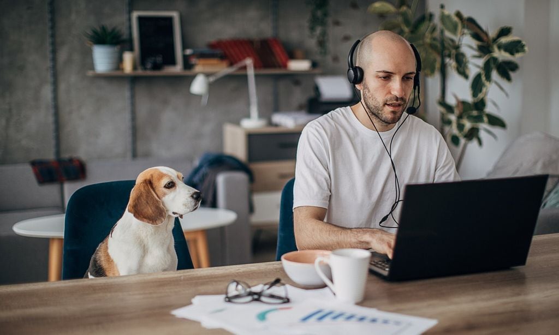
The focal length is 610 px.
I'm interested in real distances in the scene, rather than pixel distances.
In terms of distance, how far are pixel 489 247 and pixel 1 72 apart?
12.5 ft

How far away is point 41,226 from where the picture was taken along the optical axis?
9.04 feet

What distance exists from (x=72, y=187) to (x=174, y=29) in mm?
1329

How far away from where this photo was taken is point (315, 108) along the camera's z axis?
4.45 m

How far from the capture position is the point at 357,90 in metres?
2.12

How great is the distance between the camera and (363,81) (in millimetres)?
1848

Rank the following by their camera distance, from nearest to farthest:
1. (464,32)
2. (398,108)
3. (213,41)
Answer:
1. (398,108)
2. (464,32)
3. (213,41)

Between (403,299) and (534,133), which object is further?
(534,133)

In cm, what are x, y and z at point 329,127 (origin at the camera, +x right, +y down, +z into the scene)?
(15, -12, 183)

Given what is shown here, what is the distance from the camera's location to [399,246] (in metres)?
1.18

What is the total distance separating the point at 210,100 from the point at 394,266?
353 cm

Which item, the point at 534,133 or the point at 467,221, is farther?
the point at 534,133

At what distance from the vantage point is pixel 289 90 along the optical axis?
15.7 ft

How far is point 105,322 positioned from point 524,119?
352cm

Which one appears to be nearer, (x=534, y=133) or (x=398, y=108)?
(x=398, y=108)

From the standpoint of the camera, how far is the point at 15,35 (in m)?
4.16

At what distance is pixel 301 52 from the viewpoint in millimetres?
4590

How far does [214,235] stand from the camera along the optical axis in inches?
149

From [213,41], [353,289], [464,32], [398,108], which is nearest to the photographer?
[353,289]

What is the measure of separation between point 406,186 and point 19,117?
3.74 m

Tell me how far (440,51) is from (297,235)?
8.79 feet

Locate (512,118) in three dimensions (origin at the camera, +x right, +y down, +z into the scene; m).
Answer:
(1.54, -0.33, 4.02)

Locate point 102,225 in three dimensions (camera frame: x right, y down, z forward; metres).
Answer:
(-0.49, 0.16, 1.67)
